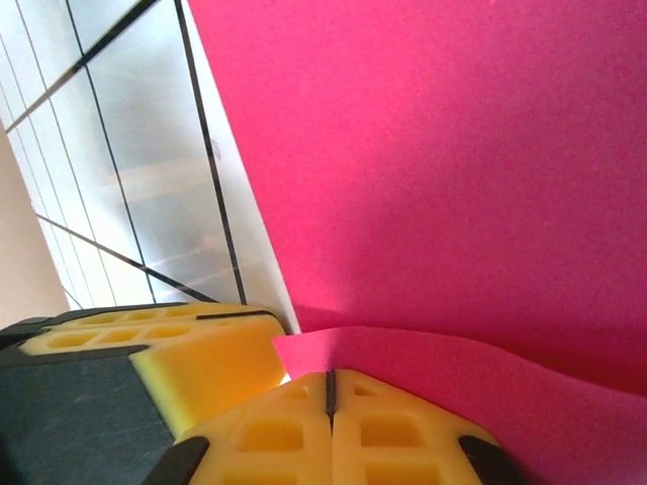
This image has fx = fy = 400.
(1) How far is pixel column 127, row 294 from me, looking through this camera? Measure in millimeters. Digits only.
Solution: 255
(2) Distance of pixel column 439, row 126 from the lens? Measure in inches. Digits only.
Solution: 2.4
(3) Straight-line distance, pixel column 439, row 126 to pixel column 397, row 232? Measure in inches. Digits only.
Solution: 0.8
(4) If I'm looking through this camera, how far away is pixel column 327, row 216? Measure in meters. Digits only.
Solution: 0.085
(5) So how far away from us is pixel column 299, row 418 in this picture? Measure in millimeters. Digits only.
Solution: 69
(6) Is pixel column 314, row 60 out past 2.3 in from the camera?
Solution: yes
